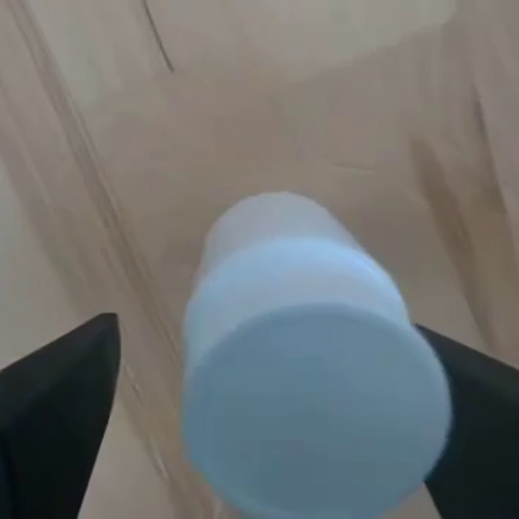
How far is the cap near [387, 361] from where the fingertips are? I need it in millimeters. approximately 49 mm
